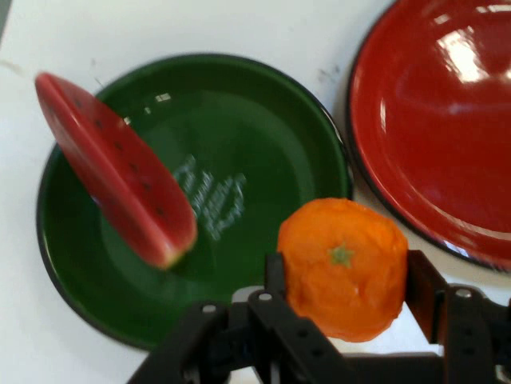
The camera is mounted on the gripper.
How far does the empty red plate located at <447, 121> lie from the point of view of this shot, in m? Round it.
It's 0.35 m away.

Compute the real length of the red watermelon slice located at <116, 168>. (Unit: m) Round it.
It comes to about 0.15 m.

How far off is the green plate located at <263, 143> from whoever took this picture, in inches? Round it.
About 14 in from the camera.

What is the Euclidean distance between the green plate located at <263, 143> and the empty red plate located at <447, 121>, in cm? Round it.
Just about 13 cm.

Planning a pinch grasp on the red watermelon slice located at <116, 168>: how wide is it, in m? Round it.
About 0.05 m.

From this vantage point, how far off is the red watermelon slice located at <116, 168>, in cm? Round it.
About 29 cm.

